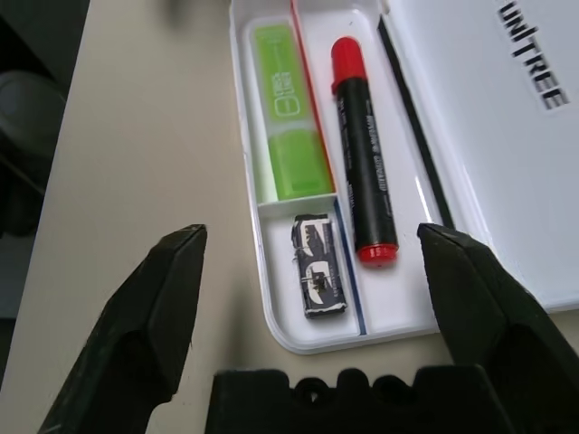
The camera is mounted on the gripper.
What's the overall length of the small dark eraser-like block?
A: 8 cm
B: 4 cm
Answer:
B
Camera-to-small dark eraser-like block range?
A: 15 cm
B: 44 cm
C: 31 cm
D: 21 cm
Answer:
A
